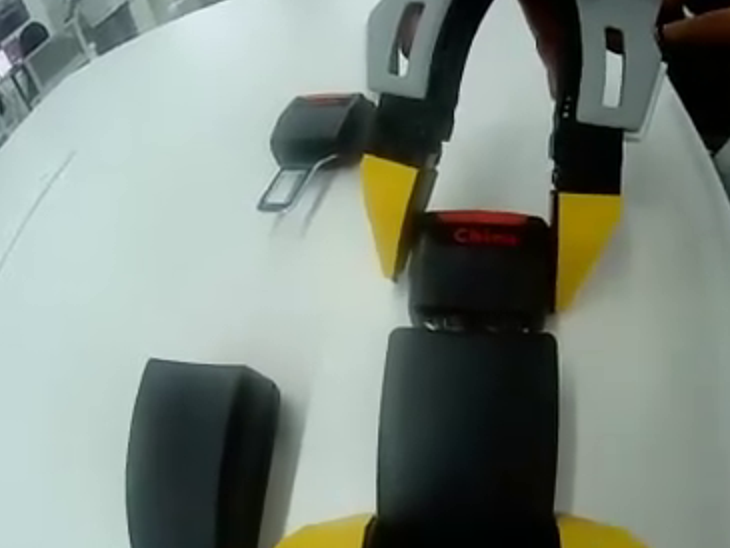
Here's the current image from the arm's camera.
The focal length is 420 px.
1. the depth at the point at (x=203, y=447) in centimetres?
The camera is 12.7 cm from the point at (x=203, y=447).
2. Estimate the distance that separates the point at (x=303, y=107) and the point at (x=657, y=509). Answer in centimetres.
Best guess: 25.3 cm.
3. what is distance of the point at (x=657, y=509) to the camera
Answer in centimetres.
I'd say 10.2 cm.
4. Please tell me the depth of the point at (x=219, y=249) as seen from the camera. Answer in centimetres.
Around 21.8 cm.
5. Checking: how far is the point at (x=519, y=147) from my camera right now in centimetres?
Depth: 21.6 cm.
